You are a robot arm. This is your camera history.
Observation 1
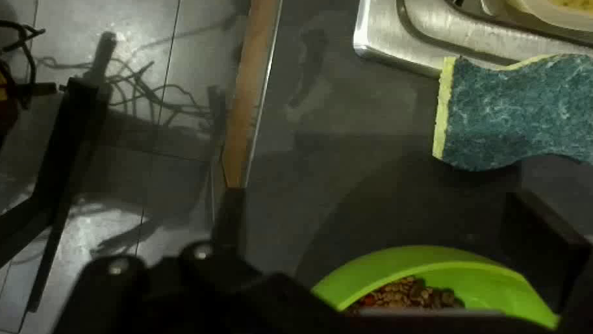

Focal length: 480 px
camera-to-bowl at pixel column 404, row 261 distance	24.7 cm
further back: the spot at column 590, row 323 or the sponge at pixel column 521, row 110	the sponge at pixel column 521, row 110
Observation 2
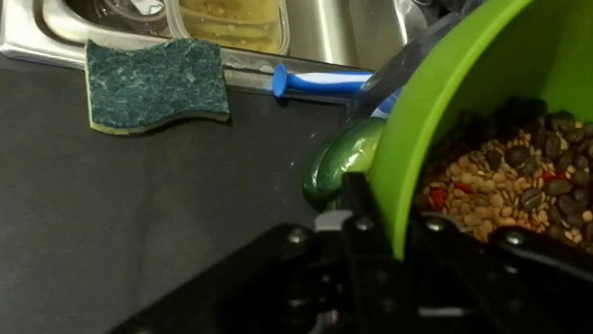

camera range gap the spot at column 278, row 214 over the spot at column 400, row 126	24.3 cm
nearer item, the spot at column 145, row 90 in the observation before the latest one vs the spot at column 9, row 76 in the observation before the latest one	the spot at column 9, row 76 in the observation before the latest one
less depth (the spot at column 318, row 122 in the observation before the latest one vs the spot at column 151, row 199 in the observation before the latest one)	the spot at column 318, row 122 in the observation before the latest one
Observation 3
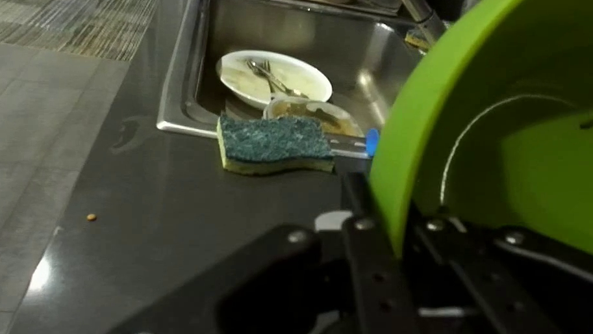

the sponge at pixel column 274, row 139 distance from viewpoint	46.2 cm
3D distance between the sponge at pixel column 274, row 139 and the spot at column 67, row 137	161.3 cm
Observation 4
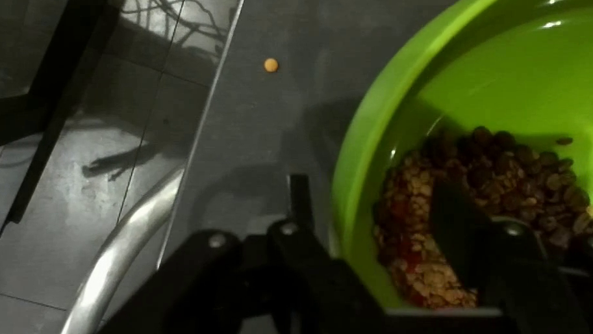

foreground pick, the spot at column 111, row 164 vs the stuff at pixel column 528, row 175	the stuff at pixel column 528, row 175
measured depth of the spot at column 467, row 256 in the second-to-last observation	10.7 cm
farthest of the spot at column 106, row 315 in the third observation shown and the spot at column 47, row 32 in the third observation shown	the spot at column 47, row 32 in the third observation shown
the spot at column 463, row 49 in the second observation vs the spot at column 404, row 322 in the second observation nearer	the spot at column 404, row 322 in the second observation
